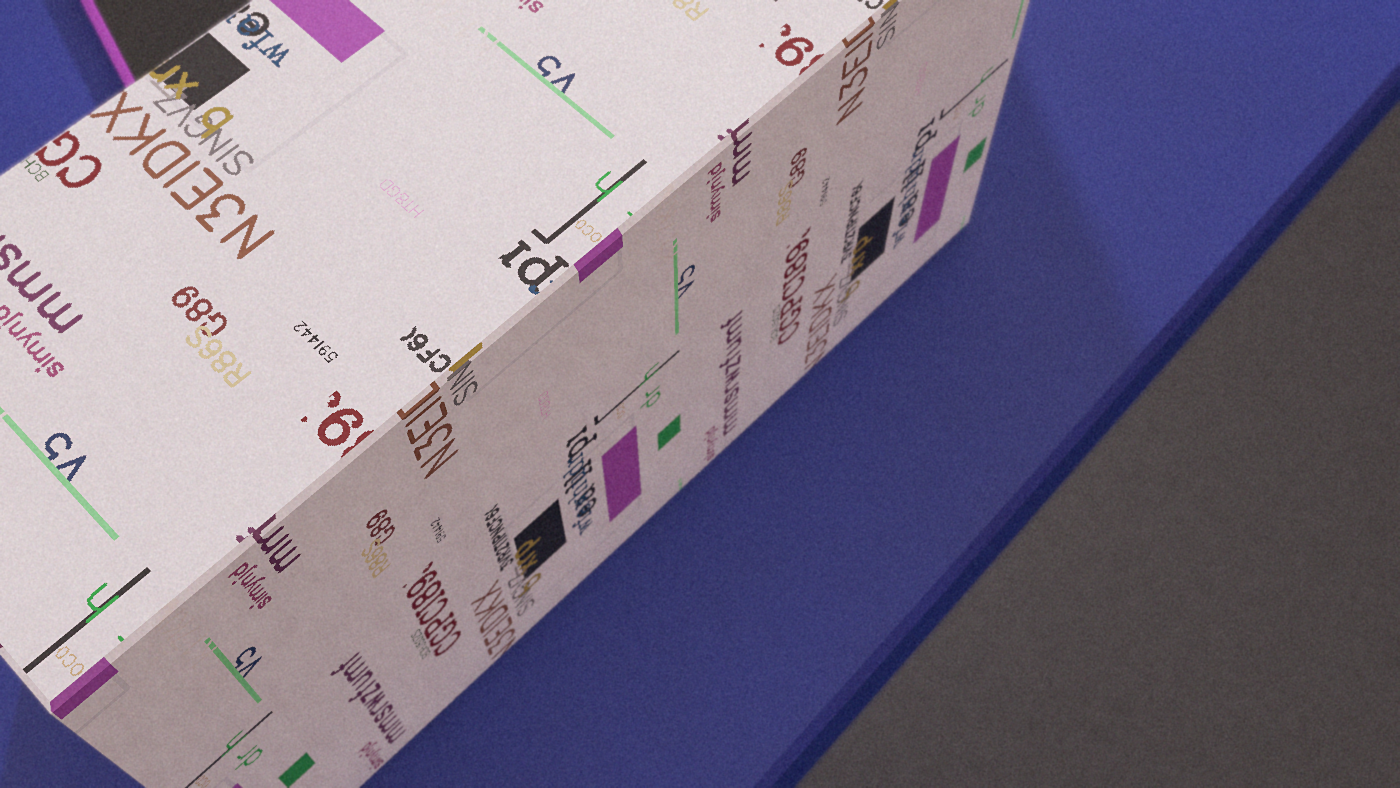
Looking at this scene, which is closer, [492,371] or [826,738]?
[492,371]

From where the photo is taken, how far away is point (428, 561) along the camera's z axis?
0.220 meters

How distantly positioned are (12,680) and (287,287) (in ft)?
0.384

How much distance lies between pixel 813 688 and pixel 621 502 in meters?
0.045

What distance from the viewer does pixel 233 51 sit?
21.0 centimetres

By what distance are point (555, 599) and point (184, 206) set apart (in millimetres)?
102

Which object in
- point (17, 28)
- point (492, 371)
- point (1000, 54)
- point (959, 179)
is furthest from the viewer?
point (17, 28)

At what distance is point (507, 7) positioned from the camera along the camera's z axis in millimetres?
213

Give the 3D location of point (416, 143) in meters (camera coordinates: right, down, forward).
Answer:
(-0.036, -0.032, 0.203)

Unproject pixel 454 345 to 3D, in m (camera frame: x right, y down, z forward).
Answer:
(-0.029, -0.006, 0.190)

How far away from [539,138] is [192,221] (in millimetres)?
44

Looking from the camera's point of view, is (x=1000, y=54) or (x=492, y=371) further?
(x=1000, y=54)

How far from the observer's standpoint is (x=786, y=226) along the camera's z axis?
0.782 ft

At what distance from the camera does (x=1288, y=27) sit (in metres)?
0.333

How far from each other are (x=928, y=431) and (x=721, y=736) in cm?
6.8

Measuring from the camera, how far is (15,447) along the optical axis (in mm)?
183

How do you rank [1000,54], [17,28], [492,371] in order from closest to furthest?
[492,371] < [1000,54] < [17,28]

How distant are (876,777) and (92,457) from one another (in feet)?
2.663

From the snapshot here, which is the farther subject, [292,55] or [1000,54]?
[1000,54]

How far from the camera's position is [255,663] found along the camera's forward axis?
20.0 cm

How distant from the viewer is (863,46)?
0.708ft

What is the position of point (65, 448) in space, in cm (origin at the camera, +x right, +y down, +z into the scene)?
(-7.3, 0.6, 18.3)

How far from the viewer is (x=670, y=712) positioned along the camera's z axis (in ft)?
0.873
